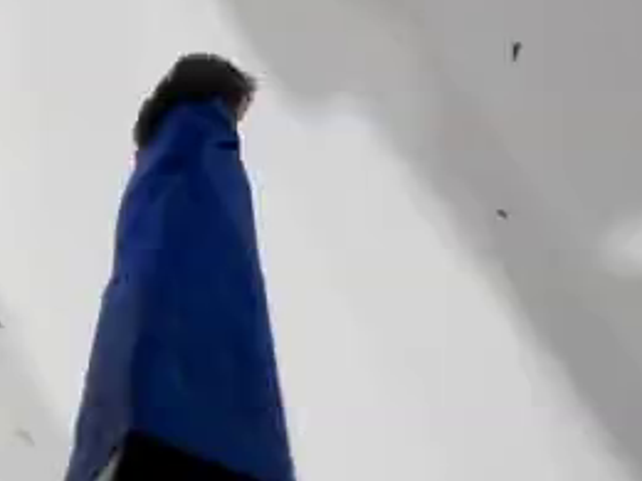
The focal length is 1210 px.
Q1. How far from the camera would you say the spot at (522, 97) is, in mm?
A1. 185 millimeters

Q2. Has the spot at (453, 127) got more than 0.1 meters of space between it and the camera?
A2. yes

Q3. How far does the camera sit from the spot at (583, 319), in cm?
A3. 19.7 centimeters

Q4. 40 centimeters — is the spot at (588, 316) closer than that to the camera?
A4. yes

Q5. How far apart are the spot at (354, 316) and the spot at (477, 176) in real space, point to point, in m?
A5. 0.039 meters

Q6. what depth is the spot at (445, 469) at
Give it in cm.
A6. 22.5 centimeters

